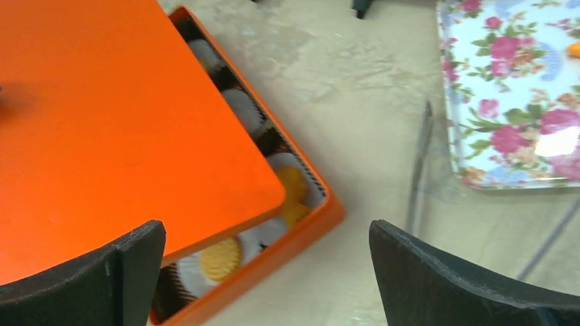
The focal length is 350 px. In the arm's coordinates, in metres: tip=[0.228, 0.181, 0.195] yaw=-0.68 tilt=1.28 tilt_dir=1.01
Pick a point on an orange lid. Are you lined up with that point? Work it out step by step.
Orange lid: pixel (108, 146)
Going straight down, the gripper lands at: (346, 276)
Error right in the picture ≈ -0.138 m
Error up in the picture ≈ 0.082 m
Picture right, in the arm's axes = (cos(yaw), sin(yaw)) = (cos(-0.68), sin(-0.68)) = (0.778, -0.629)
Picture up, in the arm's axes = (-sin(yaw), cos(yaw)) = (0.629, 0.778)
Move = error right × picture right + error up × picture up = -0.138 × (0.778, -0.629) + 0.082 × (0.629, 0.778) = (-0.056, 0.151) m
Goal = tip + move = (0.228, 0.181) + (-0.056, 0.151) = (0.172, 0.332) m
Length of the move = √((-0.056)² + 0.151²) = 0.161 m
Lined up (within 0.02 m)? 0.161 ≥ 0.02, so no
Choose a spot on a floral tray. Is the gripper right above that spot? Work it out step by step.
Floral tray: pixel (525, 92)
Going straight down, the gripper lands at: (346, 276)
Error right in the picture ≈ 0.168 m
Error up in the picture ≈ 0.146 m
Picture right, in the arm's axes = (cos(yaw), sin(yaw)) = (cos(-0.68), sin(-0.68)) = (0.778, -0.629)
Picture up, in the arm's axes = (-sin(yaw), cos(yaw)) = (0.629, 0.778)
Move = error right × picture right + error up × picture up = 0.168 × (0.778, -0.629) + 0.146 × (0.629, 0.778) = (0.223, 0.008) m
Goal = tip + move = (0.228, 0.181) + (0.223, 0.008) = (0.451, 0.189) m
Length of the move = √(0.223² + 0.008²) = 0.223 m
Lined up (within 0.02 m)? 0.223 ≥ 0.02, so no
